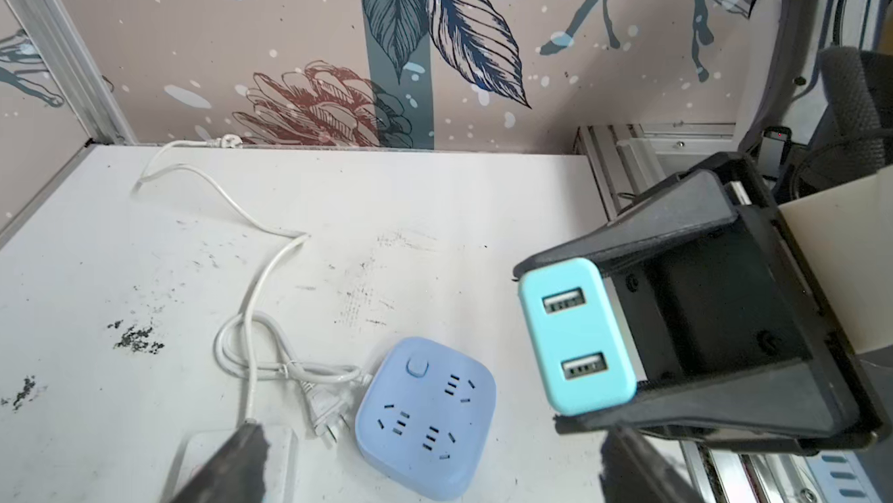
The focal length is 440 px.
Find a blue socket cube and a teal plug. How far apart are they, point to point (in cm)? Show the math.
Blue socket cube: pixel (425, 417), depth ≈ 34.1 cm
Teal plug: pixel (577, 335), depth ≈ 13.0 cm
Difference in the image plane ≈ 13.4 cm
Depth difference = 34.1 - 13.0 = 21.1 cm
Total distance = √(difference in the image plane² + depth difference²) = √(13.4² + 21.1²) = 25.0 cm
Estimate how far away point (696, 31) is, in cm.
55.8
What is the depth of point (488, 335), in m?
0.426
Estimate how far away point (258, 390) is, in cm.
39.2
